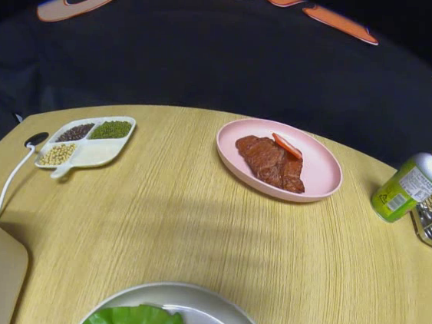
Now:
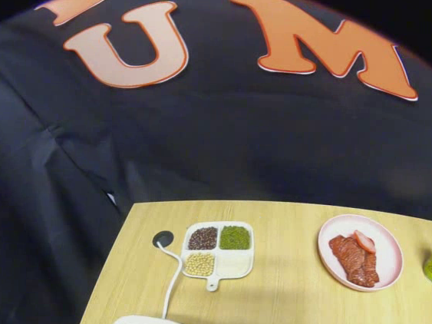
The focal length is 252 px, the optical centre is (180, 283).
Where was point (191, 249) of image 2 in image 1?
[56, 142]
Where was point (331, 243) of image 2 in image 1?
[238, 141]
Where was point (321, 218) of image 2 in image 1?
[231, 121]
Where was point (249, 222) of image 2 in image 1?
[136, 118]
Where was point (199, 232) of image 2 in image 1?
[74, 128]
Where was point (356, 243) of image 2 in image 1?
[273, 142]
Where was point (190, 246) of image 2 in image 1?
[58, 140]
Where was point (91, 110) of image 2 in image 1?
[23, 38]
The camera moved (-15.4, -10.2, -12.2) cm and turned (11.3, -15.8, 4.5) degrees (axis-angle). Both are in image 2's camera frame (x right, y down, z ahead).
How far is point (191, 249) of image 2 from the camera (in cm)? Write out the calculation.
Same point in image 1: (56, 142)
Lens distortion: too large to triangulate
Depth by eye ≈ 55.2 cm
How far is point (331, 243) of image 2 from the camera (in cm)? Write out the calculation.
Same point in image 1: (238, 141)
Lens distortion: too large to triangulate
Depth by eye ≈ 46.4 cm
